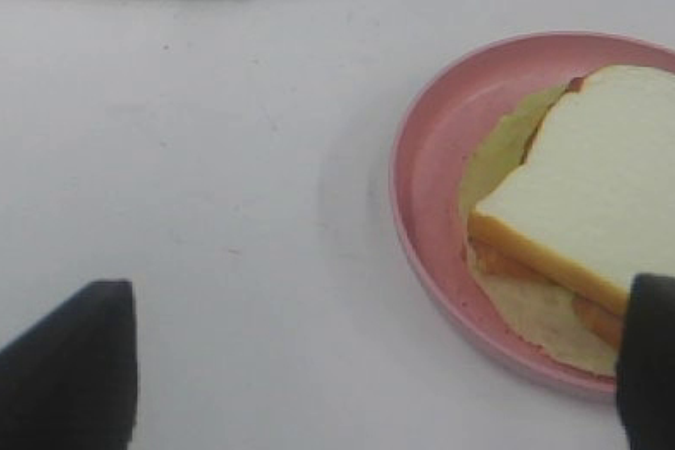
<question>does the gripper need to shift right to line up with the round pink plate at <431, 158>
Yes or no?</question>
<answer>yes</answer>
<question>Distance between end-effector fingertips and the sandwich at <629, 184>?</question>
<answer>28.8 cm</answer>
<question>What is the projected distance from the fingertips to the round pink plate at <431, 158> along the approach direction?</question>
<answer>30.6 cm</answer>
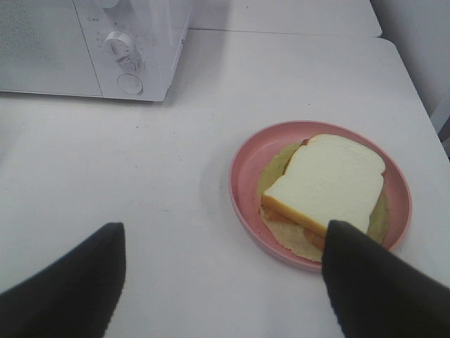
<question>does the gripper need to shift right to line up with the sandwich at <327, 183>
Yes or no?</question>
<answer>yes</answer>
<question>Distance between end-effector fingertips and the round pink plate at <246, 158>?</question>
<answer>33.3 cm</answer>
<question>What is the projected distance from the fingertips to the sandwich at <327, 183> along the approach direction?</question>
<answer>24.5 cm</answer>
